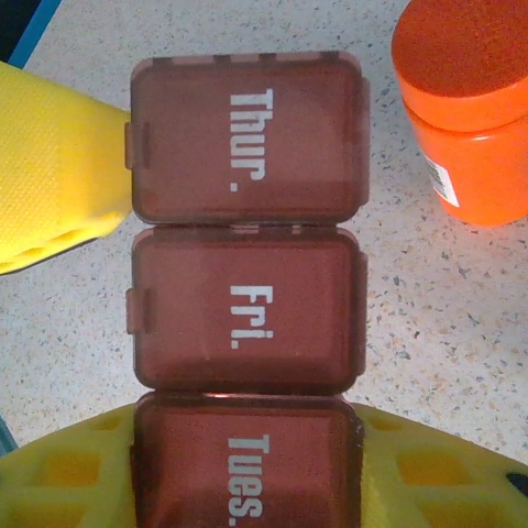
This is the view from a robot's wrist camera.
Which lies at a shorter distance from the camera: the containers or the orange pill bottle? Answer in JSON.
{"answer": "containers"}
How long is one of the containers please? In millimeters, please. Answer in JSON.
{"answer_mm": 41}
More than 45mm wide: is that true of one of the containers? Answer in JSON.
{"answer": false}
